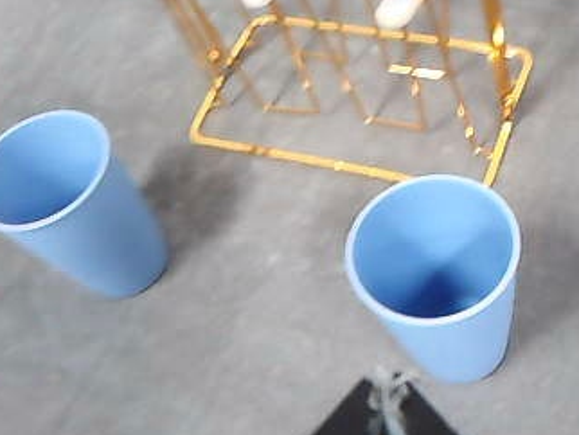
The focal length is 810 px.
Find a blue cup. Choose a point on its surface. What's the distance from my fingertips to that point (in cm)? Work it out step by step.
Where the fingertips would meet: at (391, 396), depth ≈ 13.4 cm
Blue cup: at (51, 187), depth ≈ 51.3 cm
Forward = object depth - fingertip depth = 51.3 - 13.4 = 37.9 cm
Right of the fingertips ≈ -21.5 cm
Down from the fingertips ≈ -5.9 cm
Total distance = sqrt(forward^2 + right^2 + down^2) = sqrt(37.9^2 + (-21.5)^2 + (-5.9)^2) = 44.0 cm
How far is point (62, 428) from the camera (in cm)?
48.9
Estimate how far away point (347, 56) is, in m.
0.604
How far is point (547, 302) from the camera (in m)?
0.475
